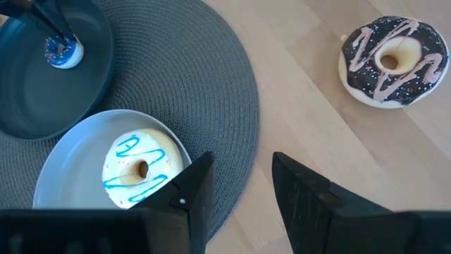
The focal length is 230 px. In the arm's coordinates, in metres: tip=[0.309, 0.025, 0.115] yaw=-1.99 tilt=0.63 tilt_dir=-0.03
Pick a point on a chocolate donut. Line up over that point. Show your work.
Chocolate donut: at (398, 37)
Spot straight below the gripper: (269, 172)
Error right in the image ≈ 0.118 m
Error up in the image ≈ 0.113 m
Image right, in the arm's axes = (cos(yaw), sin(yaw)) = (cos(-1.99), sin(-1.99)) = (-0.407, -0.913)
Image up, in the arm's axes = (-sin(yaw), cos(yaw)) = (0.913, -0.407)
Move = error right × image right + error up × image up = 0.118 × (-0.407, -0.913) + 0.113 × (0.913, -0.407) = (0.055, -0.154) m
Goal = tip + move = (0.309, 0.025) + (0.055, -0.154) = (0.364, -0.129) m
Distance to move = √(0.055² + (-0.154)²) = 0.164 m
Already lined up (within 0.02 m)? 0.164 ≥ 0.02, so no
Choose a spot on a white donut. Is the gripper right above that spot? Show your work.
White donut: at (143, 164)
Spot straight below the gripper: (269, 172)
Error right in the image ≈ -0.127 m
Error up in the image ≈ 0.007 m
Image right, in the arm's axes = (cos(yaw), sin(yaw)) = (cos(-1.99), sin(-1.99)) = (-0.407, -0.913)
Image up, in the arm's axes = (-sin(yaw), cos(yaw)) = (0.913, -0.407)
Move = error right × image right + error up × image up = -0.127 × (-0.407, -0.913) + 0.007 × (0.913, -0.407) = (0.058, 0.113) m
Goal = tip + move = (0.309, 0.025) + (0.058, 0.113) = (0.367, 0.138) m
Distance to move = √(0.058² + 0.113²) = 0.127 m
Lined up (within 0.02 m)? 0.127 ≥ 0.02, so no
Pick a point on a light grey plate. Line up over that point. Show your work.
Light grey plate: at (69, 187)
Spot straight below the gripper: (269, 172)
Error right in the image ≈ -0.238 m
Error up in the image ≈ -0.018 m
Image right, in the arm's axes = (cos(yaw), sin(yaw)) = (cos(-1.99), sin(-1.99)) = (-0.407, -0.913)
Image up, in the arm's axes = (-sin(yaw), cos(yaw)) = (0.913, -0.407)
Move = error right × image right + error up × image up = -0.238 × (-0.407, -0.913) + (-0.018) × (0.913, -0.407) = (0.080, 0.225) m
Goal = tip + move = (0.309, 0.025) + (0.080, 0.225) = (0.389, 0.250) m
Distance to move = √(0.080² + 0.225²) = 0.239 m
Already lined up (within 0.02 m)? 0.239 ≥ 0.02, so no
